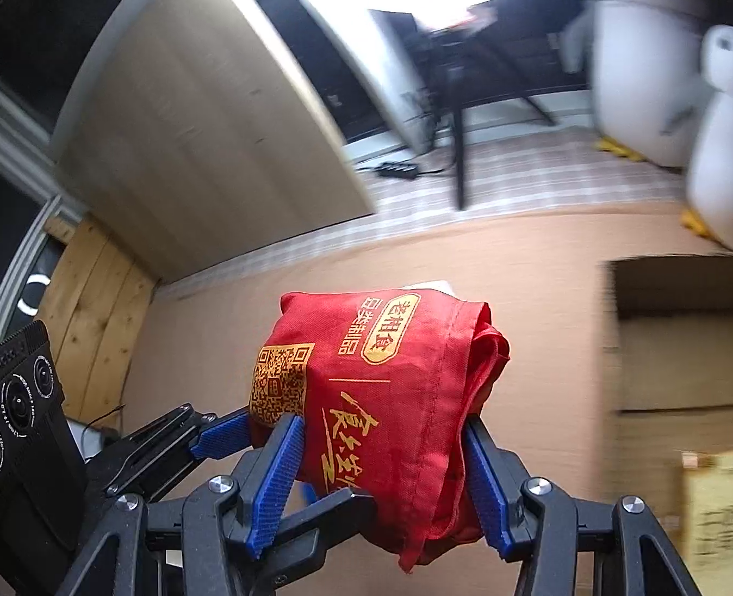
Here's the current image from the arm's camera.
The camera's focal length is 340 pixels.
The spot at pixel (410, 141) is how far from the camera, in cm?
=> Approx. 41.1 cm
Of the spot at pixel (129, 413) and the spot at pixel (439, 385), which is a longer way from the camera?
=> The spot at pixel (129, 413)
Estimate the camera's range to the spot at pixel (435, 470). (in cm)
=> Approx. 8.8 cm
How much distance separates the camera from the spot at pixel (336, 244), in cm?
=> Approx. 42.1 cm
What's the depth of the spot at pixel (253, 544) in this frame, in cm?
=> Approx. 5.8 cm
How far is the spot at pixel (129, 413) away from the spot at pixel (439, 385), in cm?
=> Approx. 72.3 cm
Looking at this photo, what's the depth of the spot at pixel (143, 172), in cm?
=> Approx. 41.2 cm
